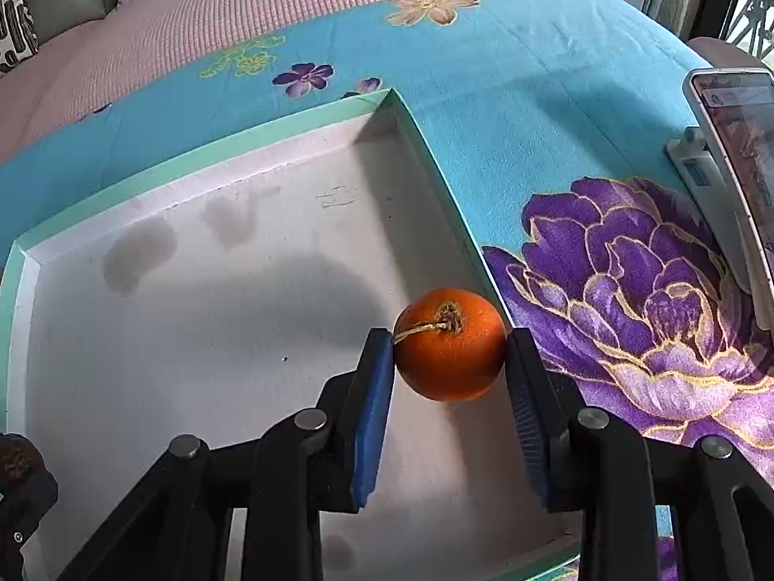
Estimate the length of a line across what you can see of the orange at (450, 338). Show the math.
True size ≈ 3.2 cm
Edge pixels: (450, 288), (450, 401)
Size in the image = 401 − 288 = 113 px
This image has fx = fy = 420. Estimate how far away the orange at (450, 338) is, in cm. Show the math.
Depth = focal length × true size / size in the image = 420 × 3.2 / 113 = 11.9 cm
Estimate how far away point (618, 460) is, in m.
0.062
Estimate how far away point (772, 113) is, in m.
0.170
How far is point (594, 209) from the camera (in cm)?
19.7
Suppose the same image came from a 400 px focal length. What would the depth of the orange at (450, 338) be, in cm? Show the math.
Depth = focal length × true size / size in the image = 400 × 3.2 / 113 = 11.3 cm
